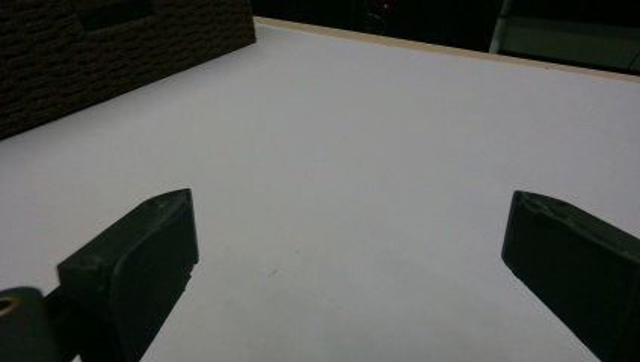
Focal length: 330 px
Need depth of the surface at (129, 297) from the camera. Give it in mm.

60 millimetres

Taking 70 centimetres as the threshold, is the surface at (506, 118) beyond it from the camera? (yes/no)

no

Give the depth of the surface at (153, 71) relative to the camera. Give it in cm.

40.4 centimetres

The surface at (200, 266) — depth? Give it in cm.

19.4 centimetres

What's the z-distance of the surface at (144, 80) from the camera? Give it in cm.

39.9 centimetres

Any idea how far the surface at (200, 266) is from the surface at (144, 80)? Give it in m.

0.304 metres

